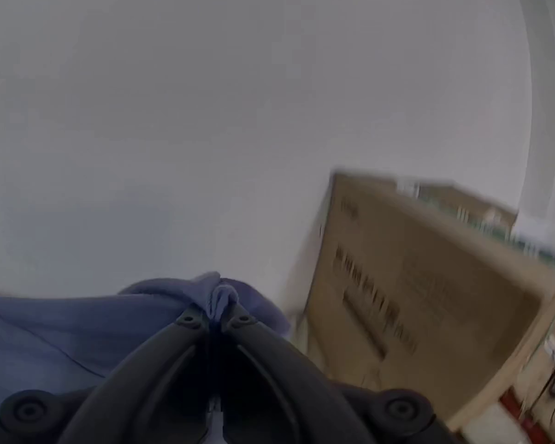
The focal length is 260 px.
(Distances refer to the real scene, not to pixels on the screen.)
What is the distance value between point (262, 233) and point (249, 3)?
62.8cm

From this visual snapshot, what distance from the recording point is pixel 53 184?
519mm

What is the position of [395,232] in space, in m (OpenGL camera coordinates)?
(0.239, -0.025, -0.502)

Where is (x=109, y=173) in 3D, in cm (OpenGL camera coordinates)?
(-42.6, 12.1, -56.3)

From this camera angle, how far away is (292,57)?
588 millimetres

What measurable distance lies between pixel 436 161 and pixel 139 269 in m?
1.051

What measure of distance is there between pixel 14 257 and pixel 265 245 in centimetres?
83.9

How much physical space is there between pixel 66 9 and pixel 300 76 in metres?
0.659

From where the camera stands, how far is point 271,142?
25.99 inches

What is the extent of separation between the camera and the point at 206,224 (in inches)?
27.35

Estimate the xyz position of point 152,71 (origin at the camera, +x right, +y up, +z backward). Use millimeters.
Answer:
(-284, 362, -504)

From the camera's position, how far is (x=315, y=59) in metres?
0.606

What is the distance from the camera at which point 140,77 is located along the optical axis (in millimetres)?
500

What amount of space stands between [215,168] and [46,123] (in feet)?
1.593

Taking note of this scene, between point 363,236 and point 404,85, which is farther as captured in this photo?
point 404,85

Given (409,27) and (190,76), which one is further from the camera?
(409,27)

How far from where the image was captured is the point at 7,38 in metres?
0.308

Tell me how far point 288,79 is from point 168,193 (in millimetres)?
434

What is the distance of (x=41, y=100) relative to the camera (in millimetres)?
426

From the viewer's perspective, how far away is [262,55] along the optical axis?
566 mm

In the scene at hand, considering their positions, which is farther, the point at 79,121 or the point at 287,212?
the point at 287,212
